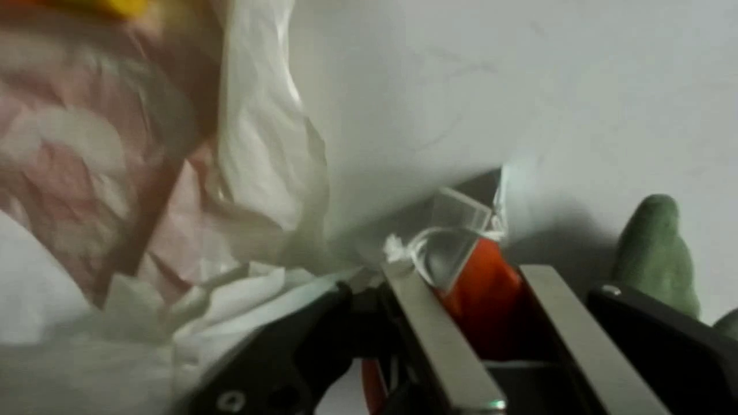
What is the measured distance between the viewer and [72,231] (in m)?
0.234

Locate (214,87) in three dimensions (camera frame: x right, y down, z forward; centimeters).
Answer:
(-7.6, -5.9, 20.6)

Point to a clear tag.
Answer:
(460,210)

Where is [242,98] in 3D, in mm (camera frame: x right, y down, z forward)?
(-52, -45, 172)

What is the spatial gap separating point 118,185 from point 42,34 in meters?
0.086

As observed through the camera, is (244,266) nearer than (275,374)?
No

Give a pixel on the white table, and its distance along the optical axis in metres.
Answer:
(577, 74), 0.183 metres

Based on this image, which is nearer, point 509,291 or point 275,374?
point 275,374

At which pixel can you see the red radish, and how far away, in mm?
[488,299], 122 mm

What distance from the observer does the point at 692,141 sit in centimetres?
18.0

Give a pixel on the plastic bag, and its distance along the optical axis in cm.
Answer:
(262, 132), 17.6 cm

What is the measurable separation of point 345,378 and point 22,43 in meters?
0.244

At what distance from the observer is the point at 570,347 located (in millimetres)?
93

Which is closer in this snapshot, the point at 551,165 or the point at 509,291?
the point at 509,291

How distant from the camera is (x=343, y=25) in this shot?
196mm

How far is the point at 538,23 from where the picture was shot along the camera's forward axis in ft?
0.596

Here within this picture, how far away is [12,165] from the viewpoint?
8.86 inches

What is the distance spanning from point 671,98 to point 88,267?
30.2 centimetres

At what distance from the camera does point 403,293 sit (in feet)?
0.377

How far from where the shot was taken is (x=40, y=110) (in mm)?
226

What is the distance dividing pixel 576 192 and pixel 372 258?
0.329ft
